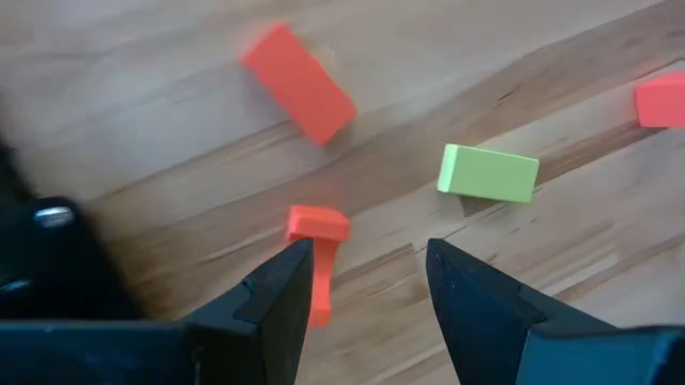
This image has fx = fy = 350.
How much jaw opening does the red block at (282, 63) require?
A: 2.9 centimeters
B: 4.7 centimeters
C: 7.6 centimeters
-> A
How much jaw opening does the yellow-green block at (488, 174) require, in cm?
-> 2.8 centimeters.
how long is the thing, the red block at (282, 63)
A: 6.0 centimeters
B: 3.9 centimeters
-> A
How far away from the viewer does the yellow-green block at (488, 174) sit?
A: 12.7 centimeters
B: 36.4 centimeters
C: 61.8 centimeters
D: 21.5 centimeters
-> D
